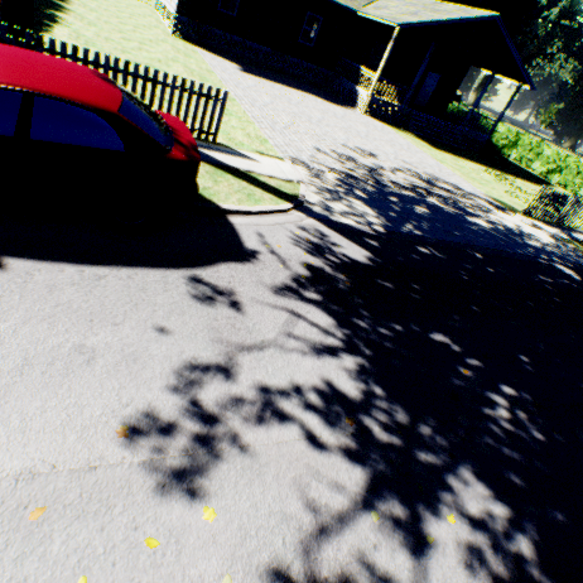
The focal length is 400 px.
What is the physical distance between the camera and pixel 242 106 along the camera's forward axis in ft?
46.5

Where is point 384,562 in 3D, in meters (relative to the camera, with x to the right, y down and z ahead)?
(0.74, 2.17, 3.31)

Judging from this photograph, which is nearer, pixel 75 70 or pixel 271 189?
pixel 75 70

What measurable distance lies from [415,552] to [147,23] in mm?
26959

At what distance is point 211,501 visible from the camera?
3.19 metres

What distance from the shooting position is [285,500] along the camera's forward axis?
3415mm

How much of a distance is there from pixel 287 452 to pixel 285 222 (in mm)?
4818

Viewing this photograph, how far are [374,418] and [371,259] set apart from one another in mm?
3867

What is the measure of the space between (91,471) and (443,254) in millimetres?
8326

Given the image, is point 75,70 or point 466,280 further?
point 466,280

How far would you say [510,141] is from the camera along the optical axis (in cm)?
3055

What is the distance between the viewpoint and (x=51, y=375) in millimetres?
3528

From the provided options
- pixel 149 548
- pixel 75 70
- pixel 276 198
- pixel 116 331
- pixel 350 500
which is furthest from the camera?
pixel 276 198

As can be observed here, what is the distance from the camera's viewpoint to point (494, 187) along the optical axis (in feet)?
61.6

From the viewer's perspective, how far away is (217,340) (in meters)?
4.60

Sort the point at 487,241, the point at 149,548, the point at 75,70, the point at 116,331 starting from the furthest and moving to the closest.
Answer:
the point at 487,241 → the point at 75,70 → the point at 116,331 → the point at 149,548

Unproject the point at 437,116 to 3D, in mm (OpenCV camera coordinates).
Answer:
(9694, -11687, 26915)

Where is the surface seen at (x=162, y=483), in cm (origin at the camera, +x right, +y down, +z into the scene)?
(-101, 149, 316)

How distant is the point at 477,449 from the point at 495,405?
40.1 inches

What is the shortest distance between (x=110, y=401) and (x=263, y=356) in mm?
1700

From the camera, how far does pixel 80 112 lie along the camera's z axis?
4.67m

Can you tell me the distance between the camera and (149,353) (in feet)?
13.5

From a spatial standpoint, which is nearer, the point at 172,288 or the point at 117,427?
the point at 117,427
